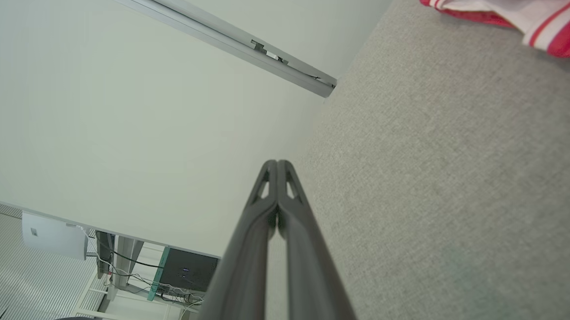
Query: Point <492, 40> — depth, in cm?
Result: About 15.6 cm.
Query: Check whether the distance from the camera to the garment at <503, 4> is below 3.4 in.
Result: No.
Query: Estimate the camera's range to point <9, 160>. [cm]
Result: Depth: 79.8 cm.
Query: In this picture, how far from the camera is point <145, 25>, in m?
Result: About 0.569 m.
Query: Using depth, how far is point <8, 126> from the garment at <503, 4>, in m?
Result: About 1.174 m, straight-line.
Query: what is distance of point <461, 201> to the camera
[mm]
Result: It's roughly 145 mm from the lens.
